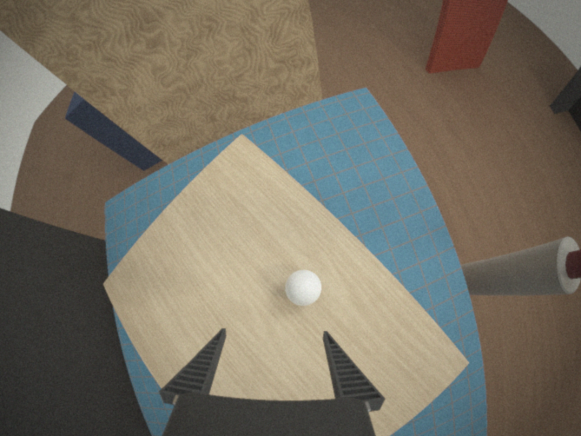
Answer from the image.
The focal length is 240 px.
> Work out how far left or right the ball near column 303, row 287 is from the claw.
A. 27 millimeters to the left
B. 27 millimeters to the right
B
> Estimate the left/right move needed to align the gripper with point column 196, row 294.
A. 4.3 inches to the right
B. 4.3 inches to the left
B
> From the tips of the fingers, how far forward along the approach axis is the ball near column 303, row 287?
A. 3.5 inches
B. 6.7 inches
A
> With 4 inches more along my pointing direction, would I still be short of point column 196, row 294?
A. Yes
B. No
A
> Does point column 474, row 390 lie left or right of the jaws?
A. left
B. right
B
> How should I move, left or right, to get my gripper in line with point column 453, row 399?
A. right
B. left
A
